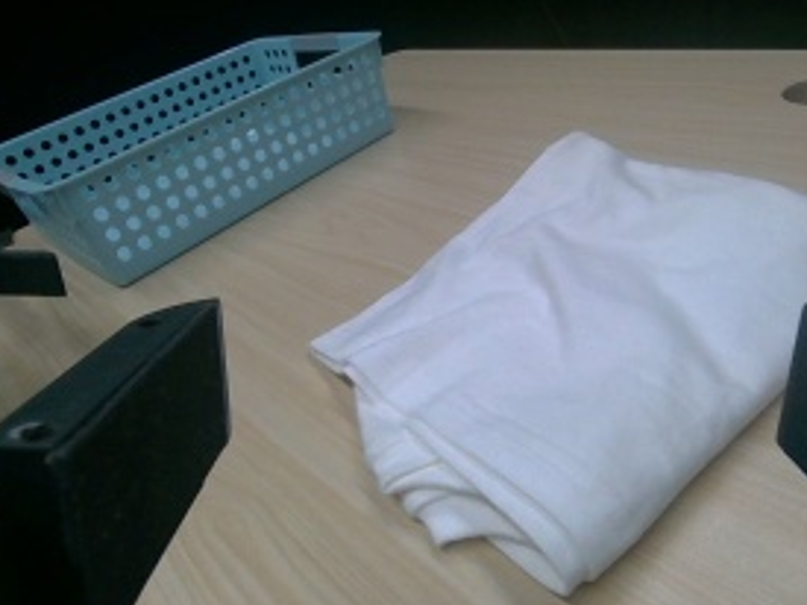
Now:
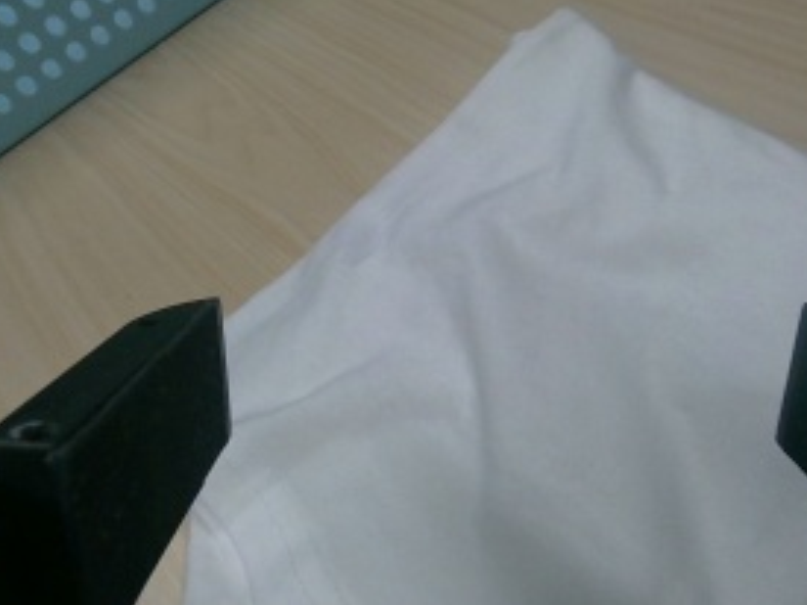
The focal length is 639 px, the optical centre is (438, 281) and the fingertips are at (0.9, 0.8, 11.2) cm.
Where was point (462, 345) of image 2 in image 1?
[537, 282]
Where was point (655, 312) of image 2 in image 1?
[659, 253]
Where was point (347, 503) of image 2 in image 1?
[468, 365]
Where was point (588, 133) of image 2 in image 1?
[601, 182]
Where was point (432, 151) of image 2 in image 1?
[502, 205]
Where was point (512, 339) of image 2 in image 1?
[570, 272]
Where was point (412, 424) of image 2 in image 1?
[507, 321]
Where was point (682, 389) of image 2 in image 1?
[681, 282]
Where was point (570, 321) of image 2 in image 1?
[606, 262]
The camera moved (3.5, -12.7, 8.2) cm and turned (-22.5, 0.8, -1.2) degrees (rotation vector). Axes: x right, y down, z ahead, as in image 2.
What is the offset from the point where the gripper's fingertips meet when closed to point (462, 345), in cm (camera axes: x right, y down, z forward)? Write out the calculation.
Match in image 1: (537, 282)
Lens distortion: small
Corrected for the turn = (537, 282) rotated by (22.5, -0.8, 1.2) degrees = (538, 20)
Disparity in y = 20 − 345 = -325 px
Pixels from centre = 20 − 281 = -261 px
Depth = (focal length × move down − pixels from centre × move ahead) / disparity = (639 × (-12.7) − (-261) × 8.2) / (-325) = (-8115.3 − (-2140.2)) / (-325) = -5975.1 / (-325) = 18.4 cm
Right of the camera = (x − centre x) × depth / focal length = (462 − 438) × 18.4 / 639 = 0.7 cm
Down from the camera = (y − centre y) × depth / focal length = (345 − 281) × 18.4 / 639 = 1.8 cm
Offset = (right, down, depth) − fingertips = (0.7, 1.8, 18.4) − (0.9, 0.8, 11.2) = (-0.2, 1.0, 7.2) cm
Would the fingertips close on that exact spot? no
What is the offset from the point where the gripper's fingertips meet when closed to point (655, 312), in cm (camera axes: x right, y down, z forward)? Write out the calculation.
Match in image 1: (659, 253)
Lens distortion: small
Corrected for the turn = (659, 253) rotated by (22.5, -0.8, 1.2) degrees = (674, -11)
Disparity in y = -11 − 312 = -323 px
Pixels from centre = -11 − 281 = -292 px
Depth = (focal length × move down − pixels from centre × move ahead) / disparity = (639 × (-12.7) − (-292) × 8.2) / (-323) = (-8115.3 − (-2394.4)) / (-323) = -5720.9 / (-323) = 17.7 cm
Right of the camera = (x − centre x) × depth / focal length = (655 − 438) × 17.7 / 639 = 6.0 cm
Down from the camera = (y − centre y) × depth / focal length = (312 − 281) × 17.7 / 639 = 0.9 cm
Offset = (right, down, depth) − fingertips = (6.0, 0.9, 17.7) − (0.9, 0.8, 11.2) = (5.1, 0.1, 6.5) cm
Would the fingertips close on that exact spot? no
